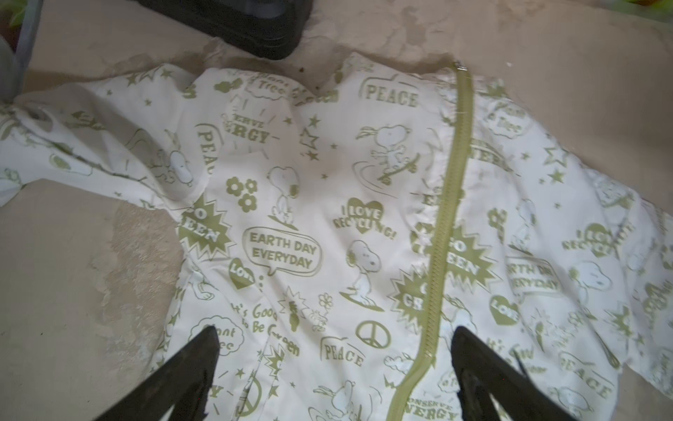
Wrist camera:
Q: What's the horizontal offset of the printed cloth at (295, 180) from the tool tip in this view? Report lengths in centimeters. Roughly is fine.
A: Left 4 cm
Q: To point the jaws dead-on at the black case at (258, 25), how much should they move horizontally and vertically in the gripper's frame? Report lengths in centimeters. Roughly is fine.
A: Left 7 cm, then up 13 cm
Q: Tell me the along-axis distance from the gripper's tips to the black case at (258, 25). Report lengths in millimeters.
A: 202 mm
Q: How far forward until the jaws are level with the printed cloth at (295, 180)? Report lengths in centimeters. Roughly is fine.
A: 14 cm
